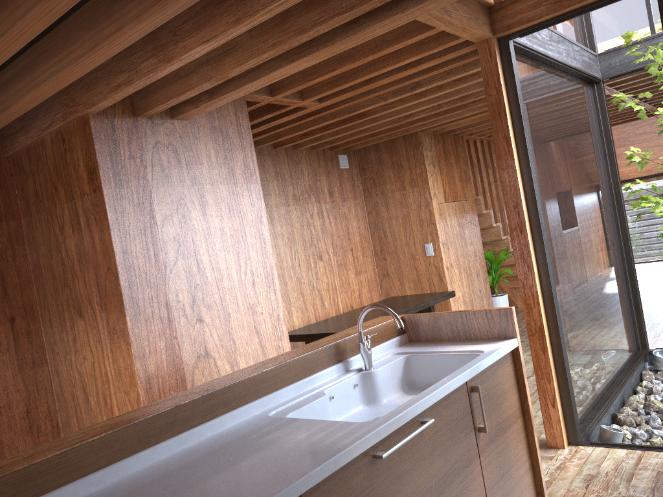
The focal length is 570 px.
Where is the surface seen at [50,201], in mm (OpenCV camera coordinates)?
(-1451, -251, 2865)

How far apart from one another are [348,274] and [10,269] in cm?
342

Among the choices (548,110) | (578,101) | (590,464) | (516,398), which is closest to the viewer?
(516,398)

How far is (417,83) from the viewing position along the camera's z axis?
401 cm

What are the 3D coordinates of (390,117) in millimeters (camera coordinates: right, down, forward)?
(418, -1127, 4813)

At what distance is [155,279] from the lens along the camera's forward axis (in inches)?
107

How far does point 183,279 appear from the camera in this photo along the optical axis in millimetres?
2831

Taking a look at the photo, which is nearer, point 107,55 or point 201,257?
point 107,55

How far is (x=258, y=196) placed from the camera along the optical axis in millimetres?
3306

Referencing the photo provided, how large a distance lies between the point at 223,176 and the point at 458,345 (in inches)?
60.7

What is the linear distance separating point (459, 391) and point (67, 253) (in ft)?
6.52

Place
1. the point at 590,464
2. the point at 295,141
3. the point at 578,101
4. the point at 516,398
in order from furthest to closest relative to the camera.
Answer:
the point at 295,141
the point at 578,101
the point at 590,464
the point at 516,398

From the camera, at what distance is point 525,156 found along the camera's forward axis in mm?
3155

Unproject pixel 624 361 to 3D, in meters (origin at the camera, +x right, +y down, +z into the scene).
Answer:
(2.18, 0.84, 4.40)

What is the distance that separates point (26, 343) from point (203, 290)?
1000 millimetres

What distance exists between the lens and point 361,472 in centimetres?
157

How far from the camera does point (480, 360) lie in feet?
7.11

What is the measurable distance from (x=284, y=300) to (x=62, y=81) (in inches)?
128

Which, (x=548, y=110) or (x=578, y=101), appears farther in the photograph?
(x=578, y=101)

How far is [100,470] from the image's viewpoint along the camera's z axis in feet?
5.04

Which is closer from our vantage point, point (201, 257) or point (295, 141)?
point (201, 257)

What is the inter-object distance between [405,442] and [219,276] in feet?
5.17

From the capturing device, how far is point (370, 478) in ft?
5.23
